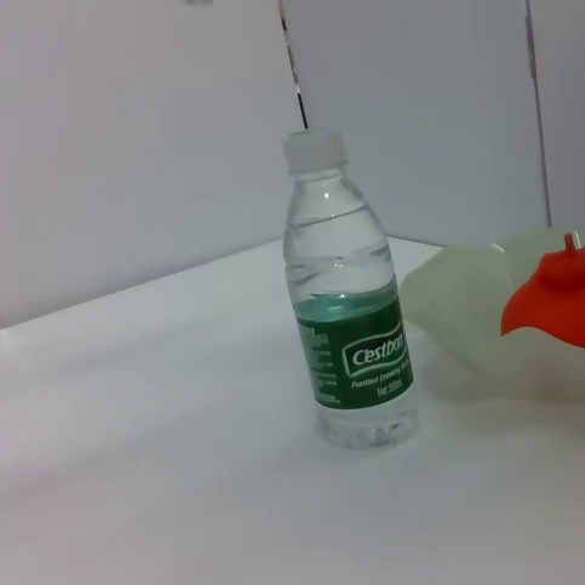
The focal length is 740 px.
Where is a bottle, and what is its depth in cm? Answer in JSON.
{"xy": [340, 279], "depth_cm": 39.2}
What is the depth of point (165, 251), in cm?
88.8
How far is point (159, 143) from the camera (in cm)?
85.7
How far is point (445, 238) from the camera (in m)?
0.782
